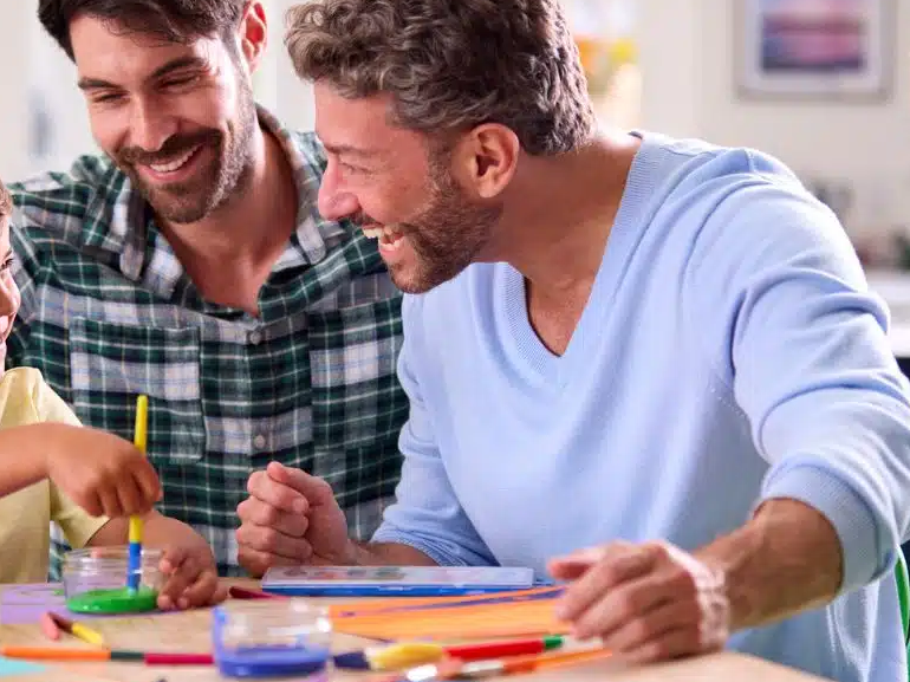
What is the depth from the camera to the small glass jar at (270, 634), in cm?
176.8
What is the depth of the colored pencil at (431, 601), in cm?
195.2
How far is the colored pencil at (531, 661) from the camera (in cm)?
176.6
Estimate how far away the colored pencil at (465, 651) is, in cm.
178.1
